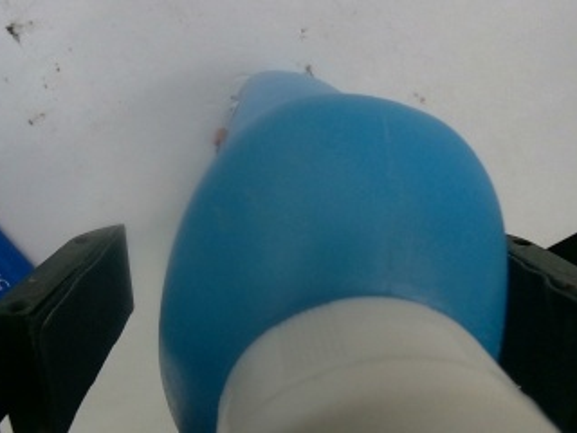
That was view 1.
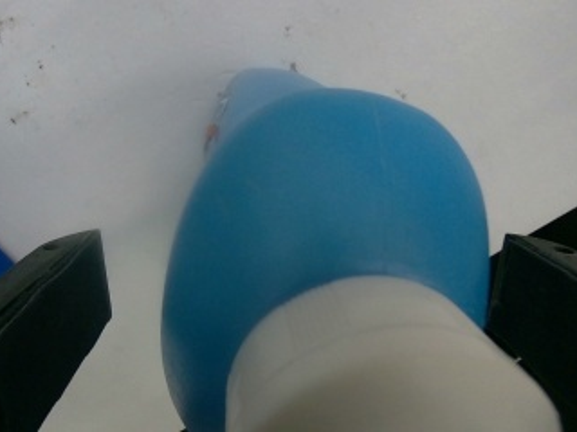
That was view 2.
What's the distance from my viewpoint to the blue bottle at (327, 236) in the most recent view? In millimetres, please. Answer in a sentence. The z-distance from the camera to the blue bottle at (327, 236) in the most recent view is 52 millimeters.
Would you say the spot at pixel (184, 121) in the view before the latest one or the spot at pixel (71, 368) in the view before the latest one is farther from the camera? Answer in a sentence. Ranking the spot at pixel (184, 121) in the view before the latest one and the spot at pixel (71, 368) in the view before the latest one by depth, the farther comes out as the spot at pixel (184, 121) in the view before the latest one.
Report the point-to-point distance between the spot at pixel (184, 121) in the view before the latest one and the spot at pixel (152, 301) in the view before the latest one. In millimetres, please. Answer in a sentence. The Euclidean distance from the spot at pixel (184, 121) in the view before the latest one to the spot at pixel (152, 301) in the view before the latest one measures 111 millimeters.
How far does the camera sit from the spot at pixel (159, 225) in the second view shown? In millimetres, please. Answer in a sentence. Seen from the camera, the spot at pixel (159, 225) in the second view shown lies at a depth of 218 millimeters.
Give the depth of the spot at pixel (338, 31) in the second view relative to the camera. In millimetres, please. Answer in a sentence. Along the camera's viewing axis, the spot at pixel (338, 31) in the second view is 198 millimeters out.
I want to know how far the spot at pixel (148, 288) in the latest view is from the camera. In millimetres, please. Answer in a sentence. The scene depth at the spot at pixel (148, 288) in the latest view is 230 millimeters.
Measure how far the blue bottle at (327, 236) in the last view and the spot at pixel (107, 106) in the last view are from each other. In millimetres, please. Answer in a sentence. The segment joining the blue bottle at (327, 236) in the last view and the spot at pixel (107, 106) in the last view has a length of 181 millimeters.
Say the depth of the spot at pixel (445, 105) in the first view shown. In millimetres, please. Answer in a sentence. Measured from the camera, the spot at pixel (445, 105) in the first view shown is 212 millimeters away.
